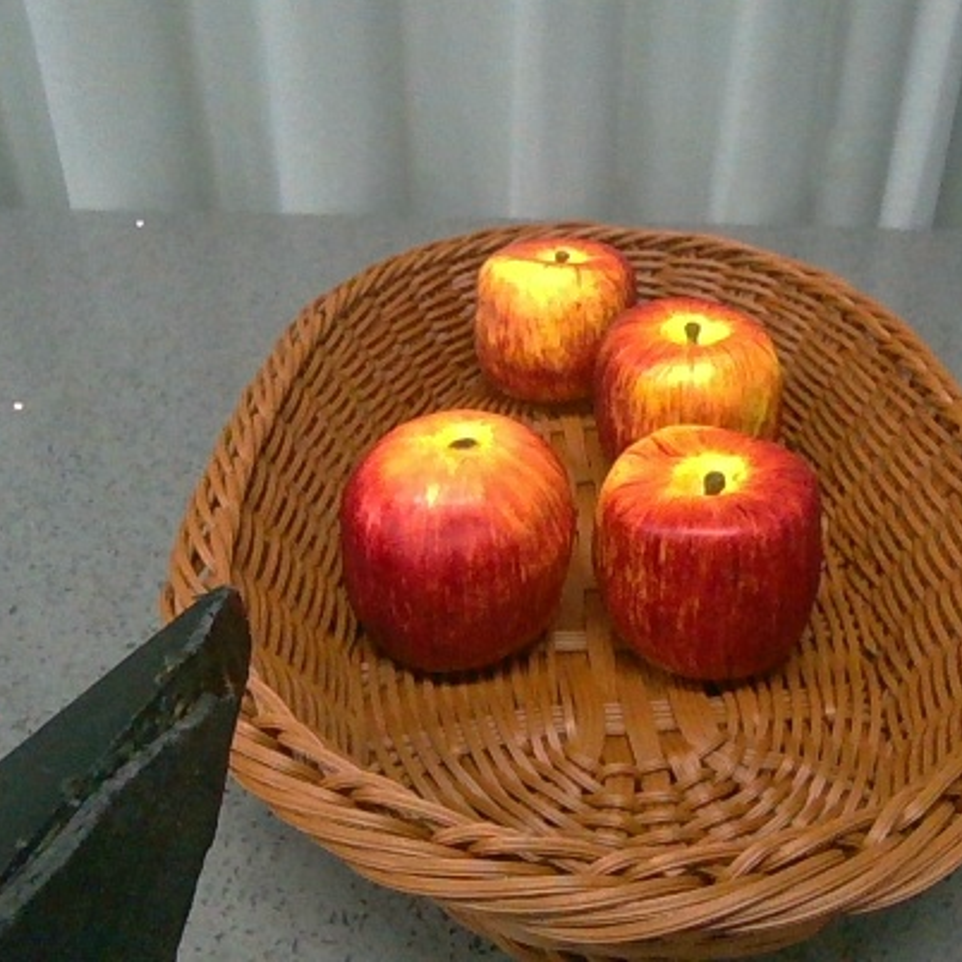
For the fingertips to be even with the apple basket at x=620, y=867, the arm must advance 0.026 m.
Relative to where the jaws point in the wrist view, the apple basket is 0.085 m down.
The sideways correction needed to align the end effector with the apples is 0.032 m to the right.
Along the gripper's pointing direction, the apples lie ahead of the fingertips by 0.117 m.
